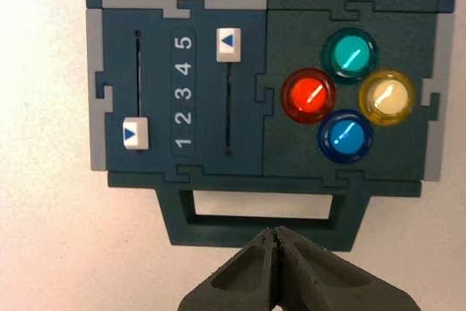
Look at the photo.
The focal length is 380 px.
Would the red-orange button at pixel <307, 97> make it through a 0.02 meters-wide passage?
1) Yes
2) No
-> 2)
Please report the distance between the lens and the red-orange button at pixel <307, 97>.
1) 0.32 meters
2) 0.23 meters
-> 2)
